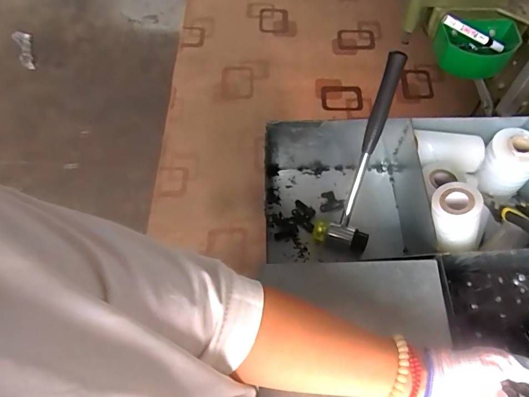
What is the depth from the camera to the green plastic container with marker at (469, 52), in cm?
72.0
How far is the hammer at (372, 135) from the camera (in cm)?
54.0
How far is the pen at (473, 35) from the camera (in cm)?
72.0
